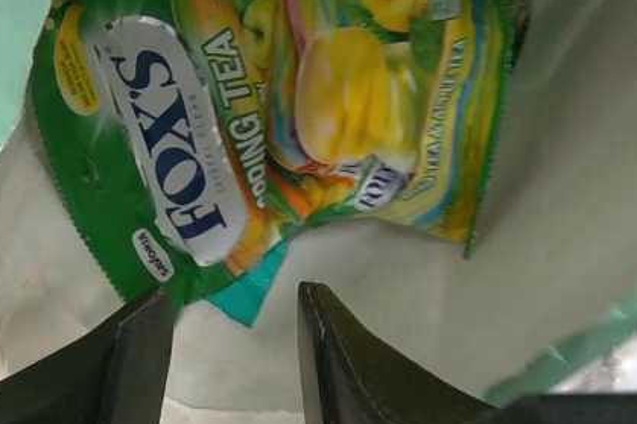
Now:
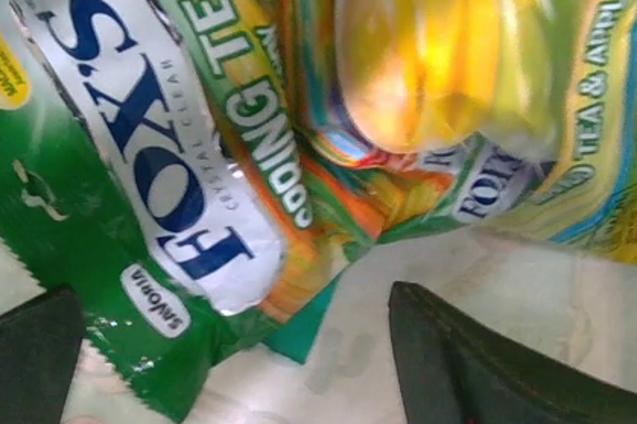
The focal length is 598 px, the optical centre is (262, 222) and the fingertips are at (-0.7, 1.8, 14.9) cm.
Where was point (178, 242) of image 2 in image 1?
[181, 212]
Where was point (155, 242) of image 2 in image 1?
[164, 211]
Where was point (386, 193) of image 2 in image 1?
[313, 190]
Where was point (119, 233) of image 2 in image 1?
[135, 206]
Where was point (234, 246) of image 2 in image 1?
[216, 218]
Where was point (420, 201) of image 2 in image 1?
[334, 196]
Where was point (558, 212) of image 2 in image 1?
[416, 205]
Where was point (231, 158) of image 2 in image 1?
[226, 158]
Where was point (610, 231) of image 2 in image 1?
[444, 219]
